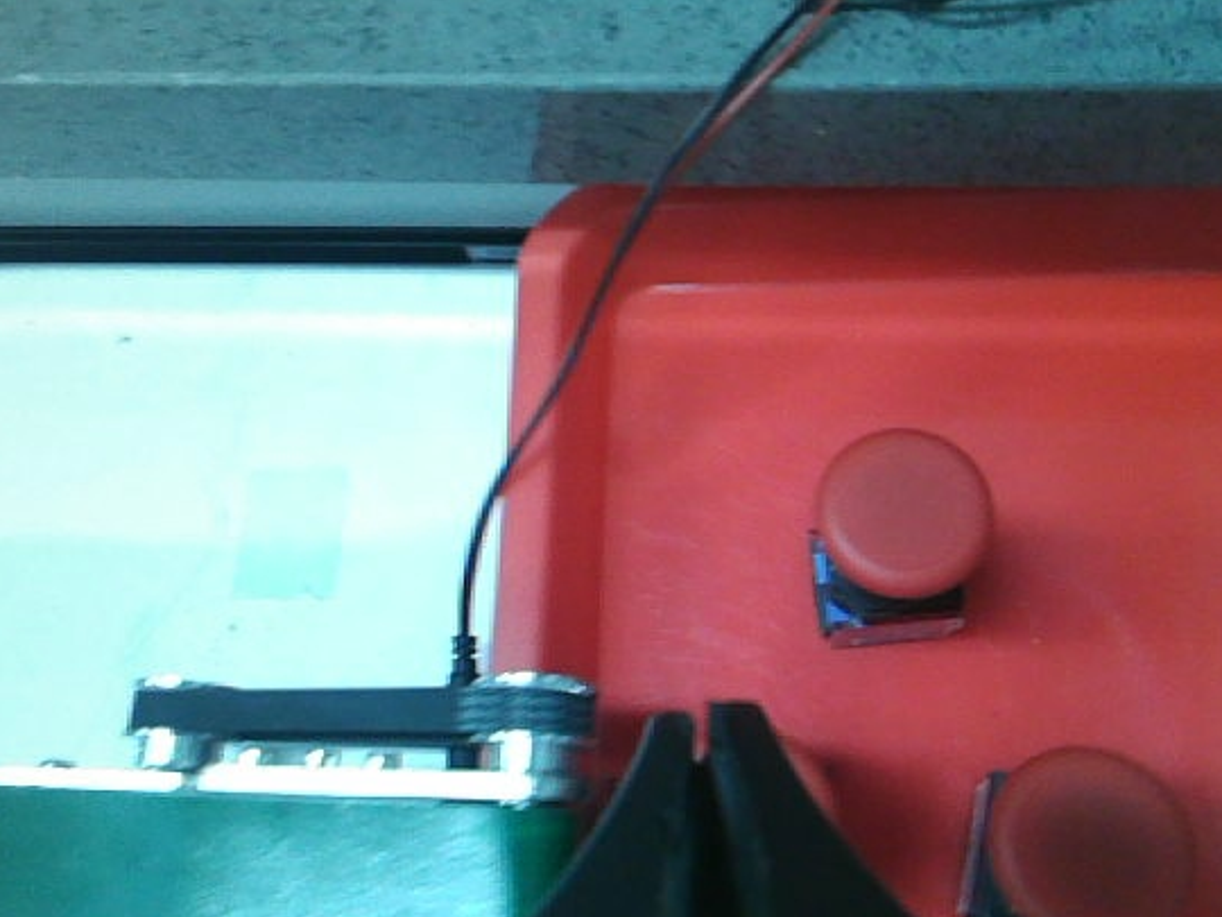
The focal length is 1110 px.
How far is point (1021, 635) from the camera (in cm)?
29.8
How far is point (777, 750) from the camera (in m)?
0.10
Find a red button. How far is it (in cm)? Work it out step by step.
Pixel: (901, 508)
Edge pixels: (818, 513), (990, 513)
Span in pixels = 990 - 818 = 172 px
Physical span: about 3.6 cm
Depth = focal length * physical span / span in pixels = 1110 * 3.6 / 172 = 23.2 cm
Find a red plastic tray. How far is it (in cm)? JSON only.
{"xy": [1180, 376], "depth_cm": 31.9}
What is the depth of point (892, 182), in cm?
28.2
